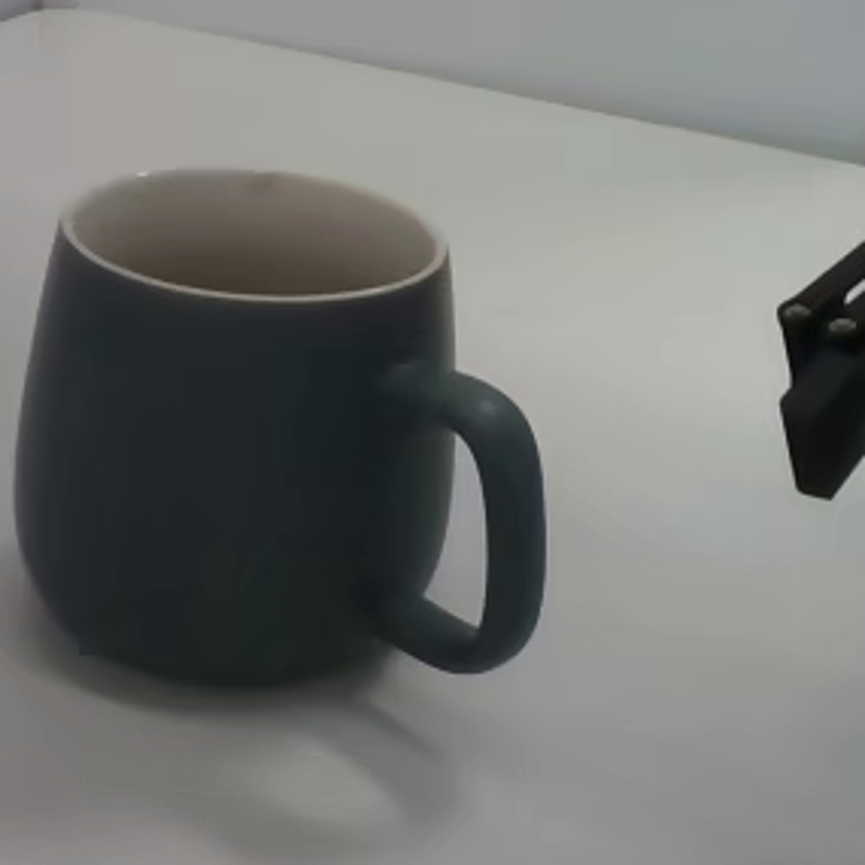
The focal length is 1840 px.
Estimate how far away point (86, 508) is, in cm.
36.5
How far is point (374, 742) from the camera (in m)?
0.366
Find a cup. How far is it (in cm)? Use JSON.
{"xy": [247, 402], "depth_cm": 35.3}
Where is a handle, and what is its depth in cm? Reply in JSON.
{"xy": [450, 399], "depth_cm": 35.2}
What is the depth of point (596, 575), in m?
0.437
